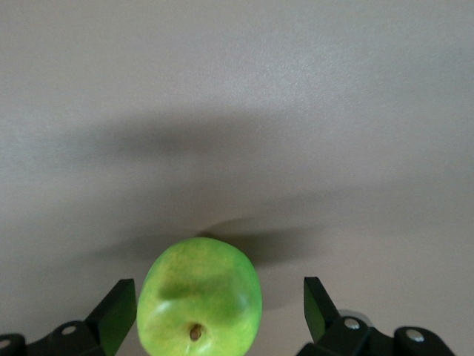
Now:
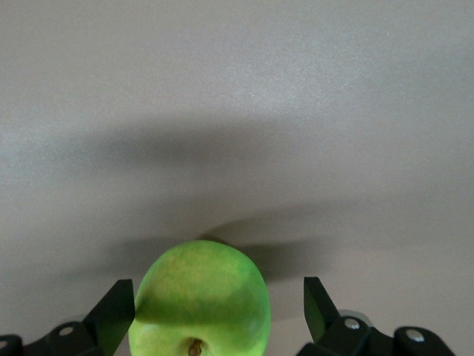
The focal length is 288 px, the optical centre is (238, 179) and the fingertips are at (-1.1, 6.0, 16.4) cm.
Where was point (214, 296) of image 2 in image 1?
[213, 287]
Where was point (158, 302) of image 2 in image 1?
[163, 291]
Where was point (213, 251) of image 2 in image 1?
[211, 247]
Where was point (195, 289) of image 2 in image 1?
[196, 281]
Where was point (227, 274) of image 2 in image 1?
[223, 268]
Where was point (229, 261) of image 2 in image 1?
[225, 256]
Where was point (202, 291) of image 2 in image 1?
[202, 282]
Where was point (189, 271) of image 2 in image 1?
[191, 264]
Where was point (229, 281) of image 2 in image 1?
[226, 273]
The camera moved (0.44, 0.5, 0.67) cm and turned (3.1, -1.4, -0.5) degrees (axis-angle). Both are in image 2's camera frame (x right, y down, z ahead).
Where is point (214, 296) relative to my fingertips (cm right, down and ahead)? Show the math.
Same point in image 1: (213, 287)
Lens distortion: small
Corrected for the turn = (213, 287) rotated by (-3.1, 1.4, 0.5) degrees = (219, 305)
Parallax in y = 305 - 296 = 9 px, too small to triangulate
Depth: about 14.6 cm
Right of the camera = (x - centre x) * depth / focal length = (214 - 238) * 14.6 / 288 = -1.2 cm
Down from the camera = (y - centre y) * depth / focal length = (296 - 179) * 14.6 / 288 = 5.9 cm
Offset = (right, down, depth) - fingertips = (-1.2, 5.9, 14.6) - (-1.1, 6.0, 16.4) = (-0.1, -0.1, -1.8) cm
Between the fingers? yes
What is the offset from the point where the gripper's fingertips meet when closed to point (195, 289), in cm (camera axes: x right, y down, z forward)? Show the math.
Same point in image 1: (196, 281)
Lens distortion: small
Corrected for the turn = (196, 281) rotated by (-3.1, 1.4, 0.5) degrees = (201, 298)
Parallax in y = 298 - 289 = 9 px, too small to triangulate
Depth: about 14.6 cm
Right of the camera = (x - centre x) * depth / focal length = (195 - 238) * 14.6 / 288 = -2.2 cm
Down from the camera = (y - centre y) * depth / focal length = (289 - 179) * 14.6 / 288 = 5.6 cm
Offset = (right, down, depth) - fingertips = (-2.2, 5.6, 14.6) - (-1.1, 6.0, 16.4) = (-1.1, -0.4, -1.8) cm
Between the fingers? yes
